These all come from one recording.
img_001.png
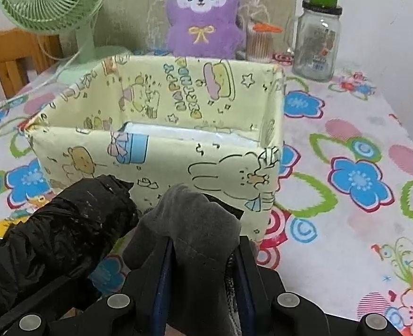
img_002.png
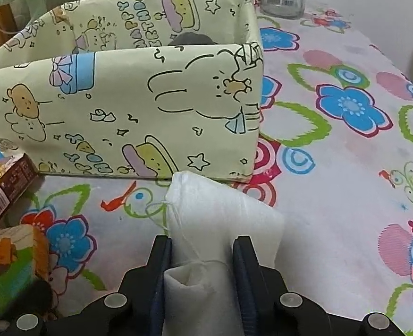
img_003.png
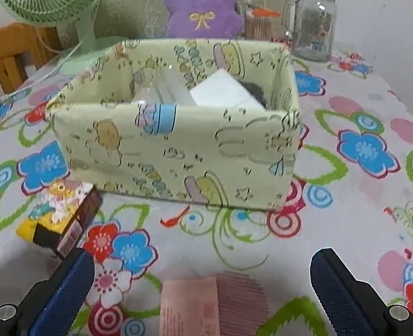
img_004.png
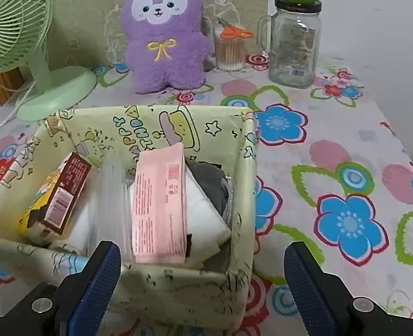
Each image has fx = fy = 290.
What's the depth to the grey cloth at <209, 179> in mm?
The camera is 234 millimeters from the grey cloth at <209, 179>.
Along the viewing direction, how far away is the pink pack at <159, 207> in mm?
The camera is 204 millimeters from the pink pack at <159, 207>.
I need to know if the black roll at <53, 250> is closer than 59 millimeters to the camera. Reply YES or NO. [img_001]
NO.
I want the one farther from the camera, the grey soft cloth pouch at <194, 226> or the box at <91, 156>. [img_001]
Probably the box.
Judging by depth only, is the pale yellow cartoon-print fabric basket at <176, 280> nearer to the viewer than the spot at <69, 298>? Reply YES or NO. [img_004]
NO.
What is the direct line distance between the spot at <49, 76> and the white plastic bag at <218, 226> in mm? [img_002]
I get 116 millimeters.
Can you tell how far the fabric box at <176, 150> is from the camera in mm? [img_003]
The fabric box at <176, 150> sits about 207 millimeters away.
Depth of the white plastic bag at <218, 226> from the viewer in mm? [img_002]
Maybe 123 millimeters.
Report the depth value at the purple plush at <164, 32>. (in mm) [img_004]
405 millimeters.
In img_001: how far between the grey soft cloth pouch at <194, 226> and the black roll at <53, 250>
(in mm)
Somewhere around 70 millimeters.
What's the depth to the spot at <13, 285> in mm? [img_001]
The camera is 96 millimeters from the spot at <13, 285>.
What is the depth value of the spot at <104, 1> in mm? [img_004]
Depth: 467 millimeters.
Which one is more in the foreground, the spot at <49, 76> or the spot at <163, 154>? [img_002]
The closer one is the spot at <49, 76>.
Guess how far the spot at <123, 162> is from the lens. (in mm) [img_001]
About 189 millimeters from the camera.
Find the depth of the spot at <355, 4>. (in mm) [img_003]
It's roughly 515 millimeters from the lens.
